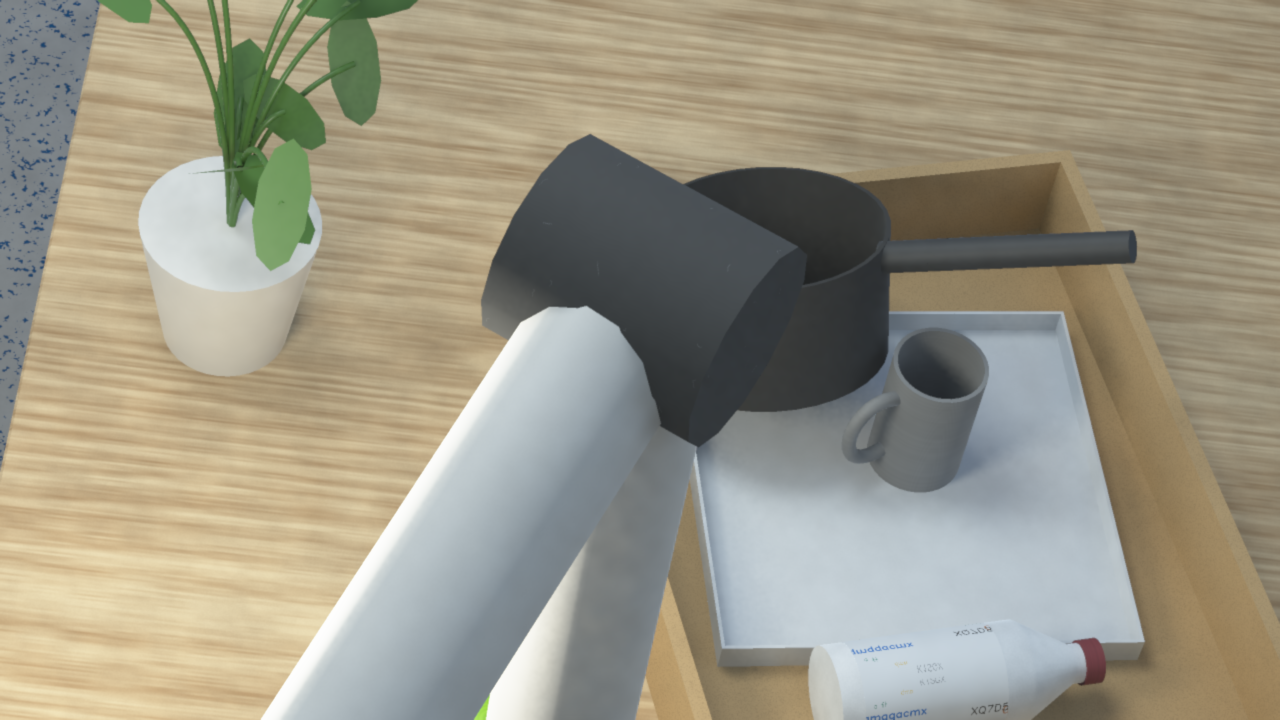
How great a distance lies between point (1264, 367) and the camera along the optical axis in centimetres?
241.1

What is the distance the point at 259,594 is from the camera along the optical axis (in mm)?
2169

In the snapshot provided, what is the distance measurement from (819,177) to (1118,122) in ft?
1.153

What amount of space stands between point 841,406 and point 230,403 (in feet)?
1.389

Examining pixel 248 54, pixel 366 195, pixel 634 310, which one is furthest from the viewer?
pixel 366 195

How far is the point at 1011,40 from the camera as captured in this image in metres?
2.596

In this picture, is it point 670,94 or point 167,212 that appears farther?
point 670,94

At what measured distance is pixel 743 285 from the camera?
57.47 inches

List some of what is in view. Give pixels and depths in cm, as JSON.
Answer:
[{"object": "bottle", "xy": [950, 674], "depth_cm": 211.5}]

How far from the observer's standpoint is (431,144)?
2.445 metres

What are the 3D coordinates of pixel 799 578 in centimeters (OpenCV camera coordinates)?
(10.7, 14.6, 222.7)

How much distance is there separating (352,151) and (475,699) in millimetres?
1045

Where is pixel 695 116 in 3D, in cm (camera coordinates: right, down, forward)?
(4.2, -18.2, 249.8)

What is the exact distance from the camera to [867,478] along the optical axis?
228.9 cm

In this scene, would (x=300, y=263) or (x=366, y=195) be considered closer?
(x=300, y=263)

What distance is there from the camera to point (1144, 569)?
227.4 cm

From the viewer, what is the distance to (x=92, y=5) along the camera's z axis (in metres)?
3.437

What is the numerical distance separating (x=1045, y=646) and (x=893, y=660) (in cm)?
10.6
